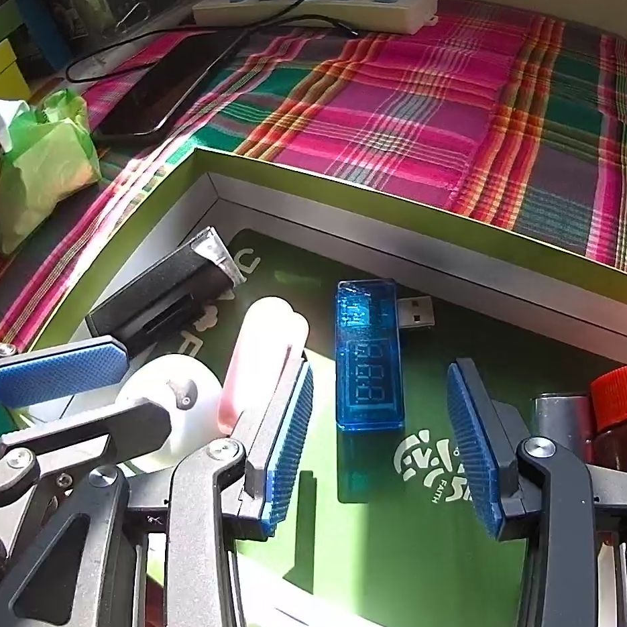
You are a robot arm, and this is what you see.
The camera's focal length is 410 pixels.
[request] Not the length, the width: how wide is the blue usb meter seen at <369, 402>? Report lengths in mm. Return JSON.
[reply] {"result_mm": 21}
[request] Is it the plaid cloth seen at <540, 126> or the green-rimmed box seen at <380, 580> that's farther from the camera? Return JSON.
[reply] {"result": "plaid cloth"}
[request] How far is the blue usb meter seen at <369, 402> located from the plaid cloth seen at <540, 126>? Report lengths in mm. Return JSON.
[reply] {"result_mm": 190}
